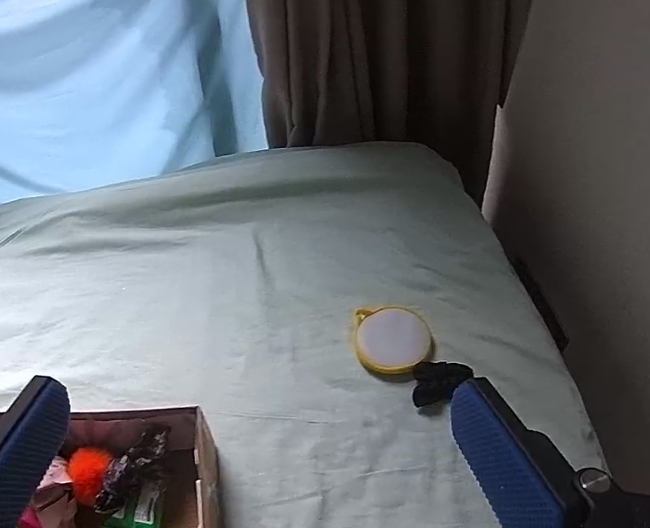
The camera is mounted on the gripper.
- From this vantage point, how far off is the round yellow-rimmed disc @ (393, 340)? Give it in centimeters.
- Approx. 59.2 centimetres
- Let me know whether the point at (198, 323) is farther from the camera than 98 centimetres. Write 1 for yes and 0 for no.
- 0
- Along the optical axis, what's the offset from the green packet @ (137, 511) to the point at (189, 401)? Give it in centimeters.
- Approx. 14.7 centimetres
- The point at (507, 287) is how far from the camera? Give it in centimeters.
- Approx. 66.4 centimetres
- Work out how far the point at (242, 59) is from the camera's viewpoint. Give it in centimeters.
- Approx. 98.3 centimetres
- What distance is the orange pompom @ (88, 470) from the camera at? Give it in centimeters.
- Approx. 40.6 centimetres
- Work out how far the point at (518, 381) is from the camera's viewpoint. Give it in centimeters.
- Approx. 54.8 centimetres
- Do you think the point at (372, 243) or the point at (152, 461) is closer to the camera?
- The point at (152, 461)
